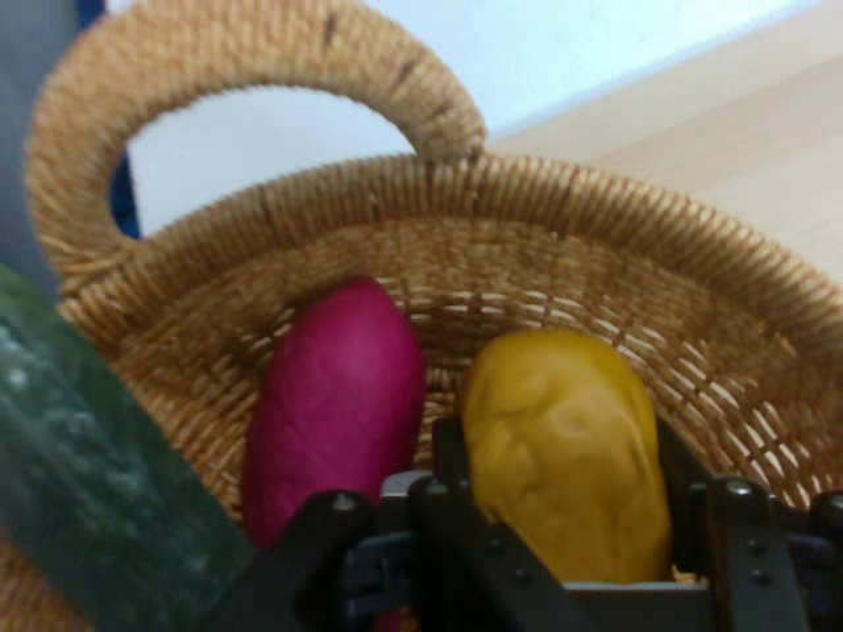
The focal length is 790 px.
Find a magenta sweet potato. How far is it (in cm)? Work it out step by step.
Pixel: (336, 396)
Endpoints: (258, 402), (417, 434)
Size in the image = √((417 − 258)² + (434 − 402)²) = 162 px
Real size ≈ 4.5 cm
Depth = focal length × real size / size in the image = 790 × 4.5 / 162 = 21.9 cm
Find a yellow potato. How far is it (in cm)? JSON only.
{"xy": [568, 396], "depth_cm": 16.1}
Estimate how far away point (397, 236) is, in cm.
20.9
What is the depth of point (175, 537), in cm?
17.5
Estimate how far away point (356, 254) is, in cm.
21.7
